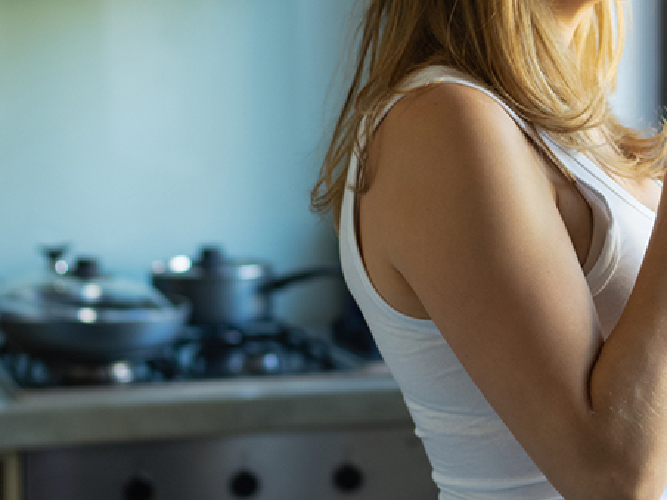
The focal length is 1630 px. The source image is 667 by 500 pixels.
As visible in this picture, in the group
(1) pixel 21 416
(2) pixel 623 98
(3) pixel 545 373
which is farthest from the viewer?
(2) pixel 623 98

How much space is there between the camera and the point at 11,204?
3.04 meters

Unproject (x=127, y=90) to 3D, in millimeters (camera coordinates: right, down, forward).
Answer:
(-371, -292, 3062)

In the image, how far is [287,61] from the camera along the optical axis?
309 centimetres

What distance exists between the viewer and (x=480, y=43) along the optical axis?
3.50ft

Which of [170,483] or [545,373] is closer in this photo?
[545,373]

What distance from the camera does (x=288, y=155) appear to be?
3111 millimetres

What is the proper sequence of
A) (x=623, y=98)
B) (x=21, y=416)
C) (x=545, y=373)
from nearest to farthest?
(x=545, y=373) < (x=21, y=416) < (x=623, y=98)

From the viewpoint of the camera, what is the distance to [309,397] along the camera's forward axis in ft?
8.09

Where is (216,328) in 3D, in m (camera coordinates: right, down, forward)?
(-0.20, 0.13, 2.89)

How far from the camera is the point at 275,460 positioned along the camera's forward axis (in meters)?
2.48

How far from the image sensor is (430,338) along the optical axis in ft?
3.56

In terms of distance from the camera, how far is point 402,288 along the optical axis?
1069 mm

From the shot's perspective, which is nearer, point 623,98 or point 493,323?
point 493,323

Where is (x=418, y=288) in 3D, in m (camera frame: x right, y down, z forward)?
(0.05, 0.02, 1.02)

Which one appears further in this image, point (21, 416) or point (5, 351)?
point (5, 351)

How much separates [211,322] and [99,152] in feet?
1.38

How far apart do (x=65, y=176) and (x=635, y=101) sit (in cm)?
104

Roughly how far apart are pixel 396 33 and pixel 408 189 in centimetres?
16

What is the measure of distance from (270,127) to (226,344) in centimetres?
48

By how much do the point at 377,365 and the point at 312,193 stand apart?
4.36 ft

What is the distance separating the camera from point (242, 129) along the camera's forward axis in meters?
3.10

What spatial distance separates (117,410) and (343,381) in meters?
0.33
